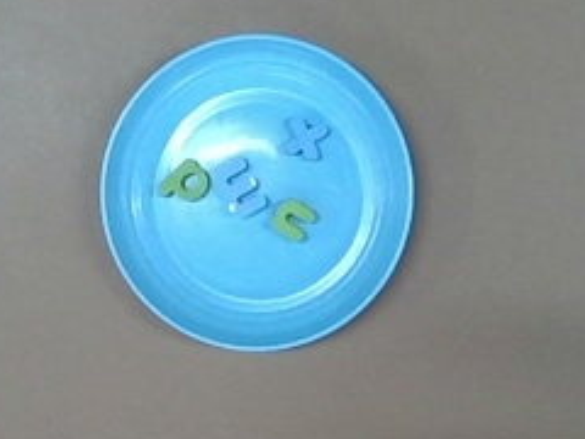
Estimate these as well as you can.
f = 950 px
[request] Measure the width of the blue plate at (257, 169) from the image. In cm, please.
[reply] It's about 19.8 centimetres across.
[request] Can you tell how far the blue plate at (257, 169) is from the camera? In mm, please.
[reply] About 613 millimetres from the camera.
